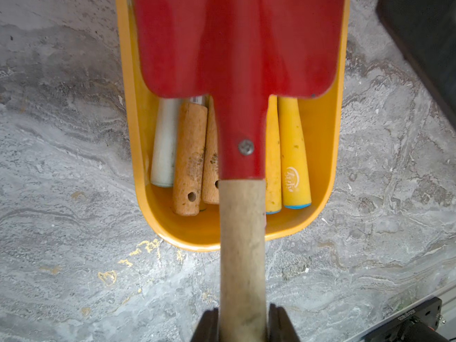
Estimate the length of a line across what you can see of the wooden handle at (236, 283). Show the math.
Real size ~ 1.4 cm
Endpoints: (221, 283), (265, 284)
Size in pixels = sqrt((265 - 221)**2 + (284 - 283)**2) = 44 px
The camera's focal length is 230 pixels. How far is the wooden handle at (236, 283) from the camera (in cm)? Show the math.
Depth = focal length * real size / size in pixels = 230 * 1.4 / 44 = 7.3 cm
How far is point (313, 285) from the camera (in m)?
0.318
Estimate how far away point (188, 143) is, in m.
0.177
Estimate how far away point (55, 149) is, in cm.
17.9
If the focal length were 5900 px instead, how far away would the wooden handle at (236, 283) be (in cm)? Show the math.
Depth = focal length * real size / size in pixels = 5900 * 1.4 / 44 = 187.7 cm
